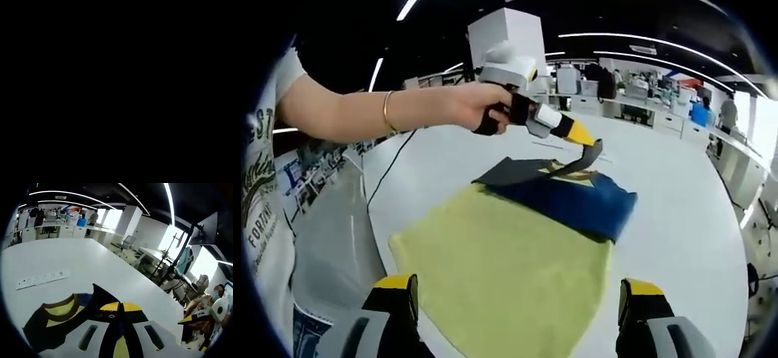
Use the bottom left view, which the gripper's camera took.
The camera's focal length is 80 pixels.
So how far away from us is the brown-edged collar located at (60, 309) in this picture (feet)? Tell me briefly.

0.5ft.

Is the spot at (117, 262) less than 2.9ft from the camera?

Yes.

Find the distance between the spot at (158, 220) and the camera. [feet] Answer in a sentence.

Its depth is about 11.9ft.

